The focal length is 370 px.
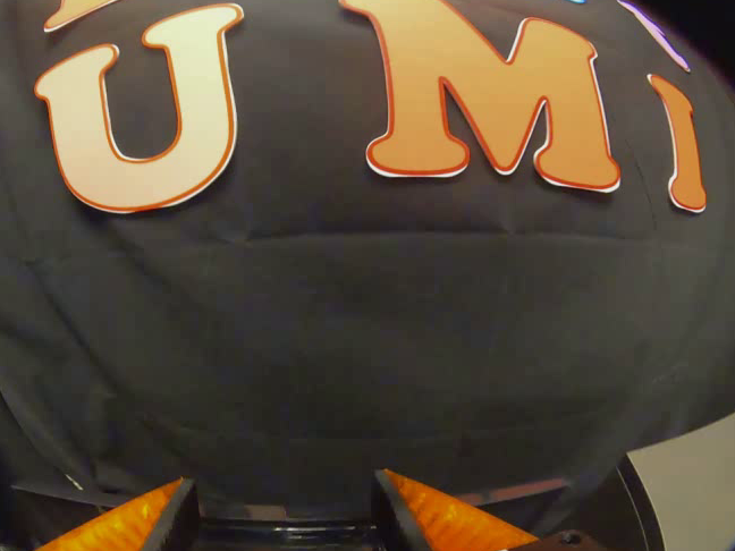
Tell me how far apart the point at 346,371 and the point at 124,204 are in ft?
1.18

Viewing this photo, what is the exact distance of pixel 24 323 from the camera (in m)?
0.36

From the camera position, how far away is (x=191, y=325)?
1.335 feet

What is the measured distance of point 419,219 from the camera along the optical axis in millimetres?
394

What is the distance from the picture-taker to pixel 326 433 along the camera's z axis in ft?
1.57

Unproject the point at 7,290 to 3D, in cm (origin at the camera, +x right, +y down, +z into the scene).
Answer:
(-51.5, -0.1, 33.8)

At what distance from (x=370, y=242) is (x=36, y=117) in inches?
18.74

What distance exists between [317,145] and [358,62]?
12.2 centimetres

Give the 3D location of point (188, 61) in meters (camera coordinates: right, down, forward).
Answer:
(-0.168, -0.281, 0.297)

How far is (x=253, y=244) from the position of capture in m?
0.38

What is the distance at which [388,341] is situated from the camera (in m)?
0.44

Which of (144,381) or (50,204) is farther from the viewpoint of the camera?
(144,381)

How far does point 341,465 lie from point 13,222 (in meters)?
0.66

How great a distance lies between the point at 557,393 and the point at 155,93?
2.341 feet

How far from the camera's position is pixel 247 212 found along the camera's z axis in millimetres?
371

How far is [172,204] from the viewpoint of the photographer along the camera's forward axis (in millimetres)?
354

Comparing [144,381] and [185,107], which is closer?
[185,107]

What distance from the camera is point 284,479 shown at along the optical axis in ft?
1.66

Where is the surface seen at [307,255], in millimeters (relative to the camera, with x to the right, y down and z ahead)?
(-64, -25, 394)

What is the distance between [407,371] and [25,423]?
63.3 centimetres
